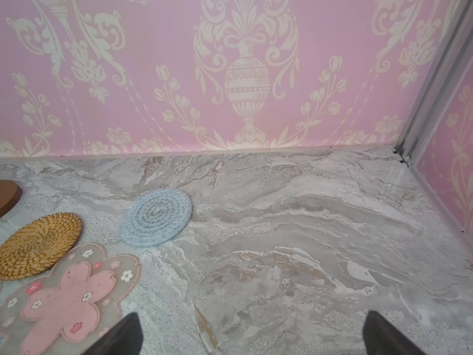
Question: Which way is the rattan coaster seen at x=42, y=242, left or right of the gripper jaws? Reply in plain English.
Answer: With respect to the fingers, the rattan coaster seen at x=42, y=242 is located on the left.

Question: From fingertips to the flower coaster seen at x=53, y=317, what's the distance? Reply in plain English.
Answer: The flower coaster seen at x=53, y=317 lies roughly 28.2 cm from the fingertips.

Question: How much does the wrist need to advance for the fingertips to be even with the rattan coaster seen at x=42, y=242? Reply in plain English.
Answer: The approach-axis offset between the TCP and the rattan coaster seen at x=42, y=242 is 19.5 cm.

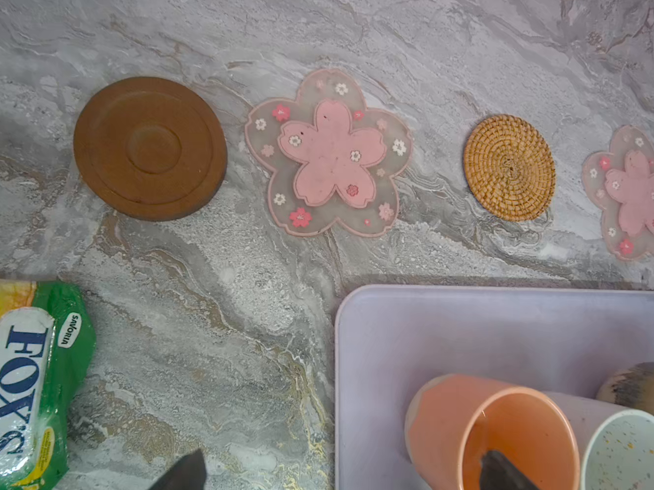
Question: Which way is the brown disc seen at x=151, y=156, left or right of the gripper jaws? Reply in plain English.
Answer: With respect to the fingers, the brown disc seen at x=151, y=156 is located on the left.

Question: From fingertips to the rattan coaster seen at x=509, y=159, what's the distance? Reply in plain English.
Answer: The rattan coaster seen at x=509, y=159 lies roughly 34.7 cm from the fingertips.

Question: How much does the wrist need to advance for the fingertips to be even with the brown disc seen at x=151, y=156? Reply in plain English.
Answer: The approach-axis offset between the TCP and the brown disc seen at x=151, y=156 is 21.5 cm.

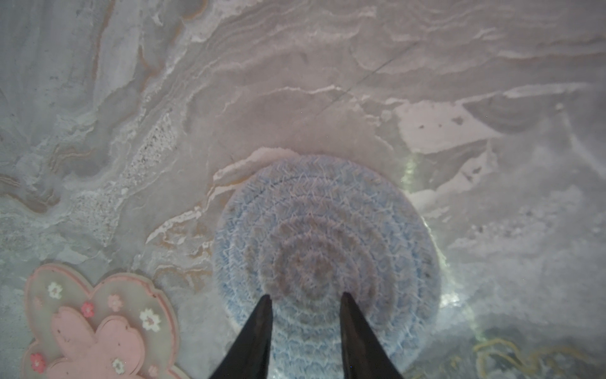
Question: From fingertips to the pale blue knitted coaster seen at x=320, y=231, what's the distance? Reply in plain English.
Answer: The pale blue knitted coaster lies roughly 3.2 cm from the fingertips.

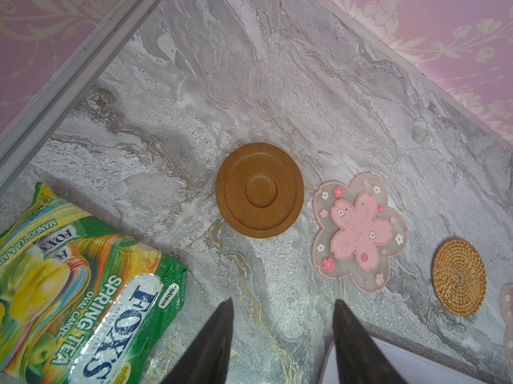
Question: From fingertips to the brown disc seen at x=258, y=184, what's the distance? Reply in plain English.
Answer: The brown disc seen at x=258, y=184 lies roughly 18.1 cm from the fingertips.

